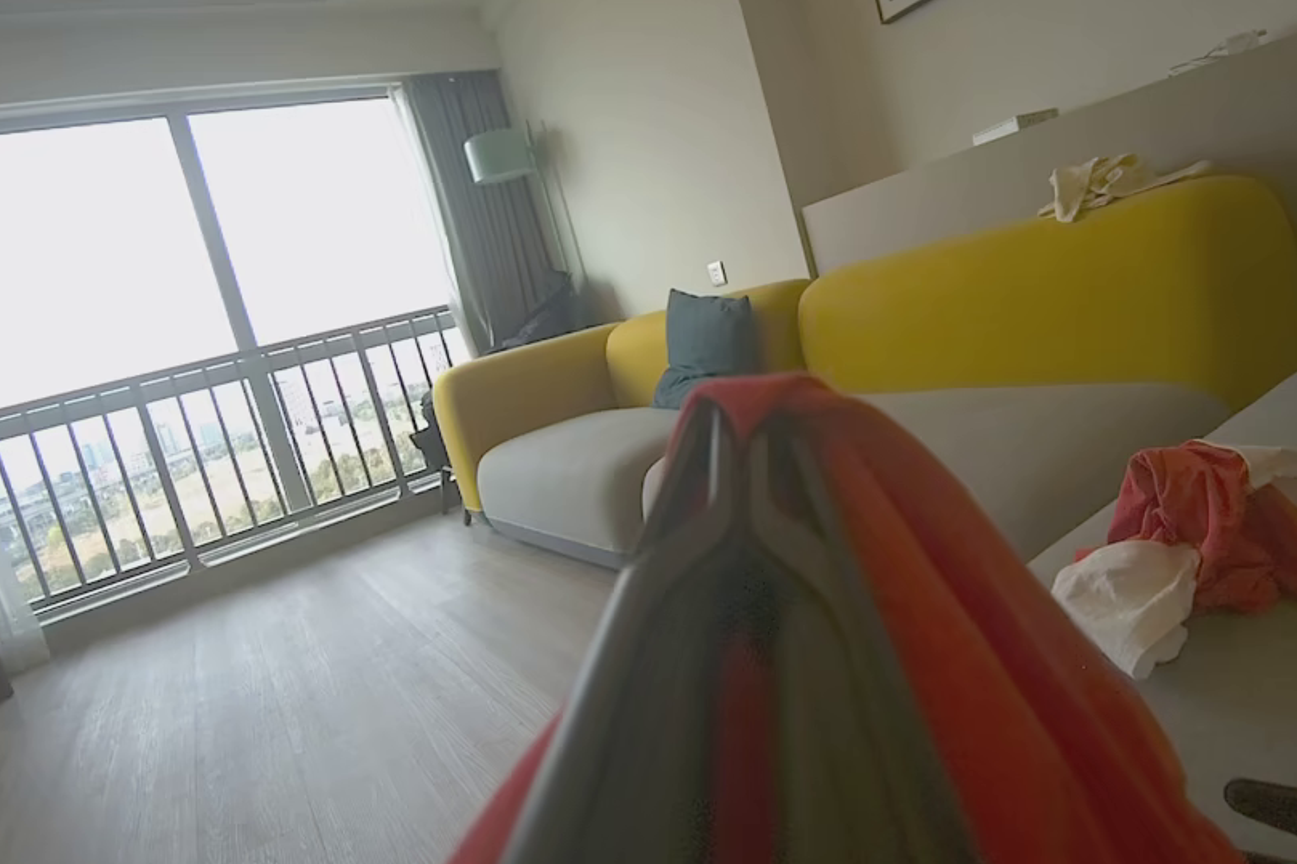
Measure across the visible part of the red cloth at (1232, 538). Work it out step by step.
True span ≈ 9.4 cm
Edges: (1196, 586), (1272, 487)
Span in pixels = √((1272 − 1196)² + (586 − 487)²) = 125 px
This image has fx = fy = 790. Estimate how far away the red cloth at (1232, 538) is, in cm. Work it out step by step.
Distance from the camera = focal length × true span ÷ span in pixels = 790 × 9.4 ÷ 125 = 59.4 cm
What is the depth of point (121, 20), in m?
2.946
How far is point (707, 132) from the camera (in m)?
2.730
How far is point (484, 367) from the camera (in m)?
2.888
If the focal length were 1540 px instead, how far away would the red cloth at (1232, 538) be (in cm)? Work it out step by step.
Distance from the camera = focal length × true span ÷ span in pixels = 1540 × 9.4 ÷ 125 = 115.8 cm
